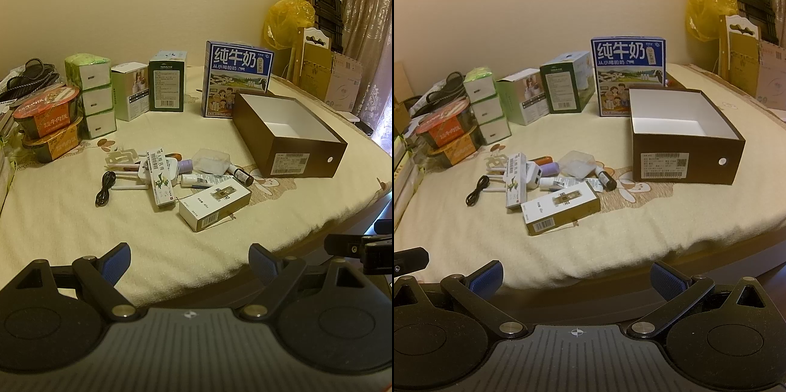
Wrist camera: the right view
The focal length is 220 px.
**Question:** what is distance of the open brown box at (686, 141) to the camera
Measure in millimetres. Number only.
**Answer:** 406

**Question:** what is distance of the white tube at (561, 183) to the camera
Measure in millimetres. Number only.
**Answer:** 497

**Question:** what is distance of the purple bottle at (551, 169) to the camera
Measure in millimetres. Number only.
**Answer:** 531

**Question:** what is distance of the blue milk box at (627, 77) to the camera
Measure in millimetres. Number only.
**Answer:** 645

